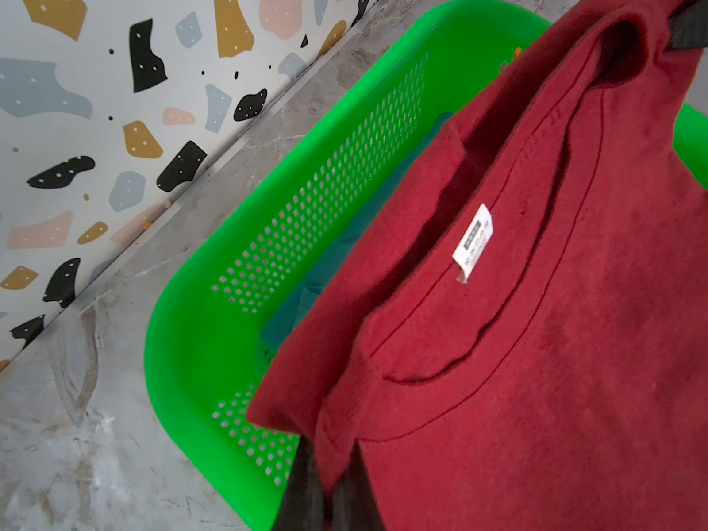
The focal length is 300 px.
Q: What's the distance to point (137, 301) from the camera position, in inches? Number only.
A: 10.1
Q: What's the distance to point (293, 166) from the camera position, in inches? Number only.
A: 7.7
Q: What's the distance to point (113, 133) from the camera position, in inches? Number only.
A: 8.7
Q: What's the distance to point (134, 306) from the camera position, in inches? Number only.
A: 10.0
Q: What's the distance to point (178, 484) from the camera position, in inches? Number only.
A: 8.7
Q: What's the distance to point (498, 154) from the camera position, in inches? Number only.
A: 4.8
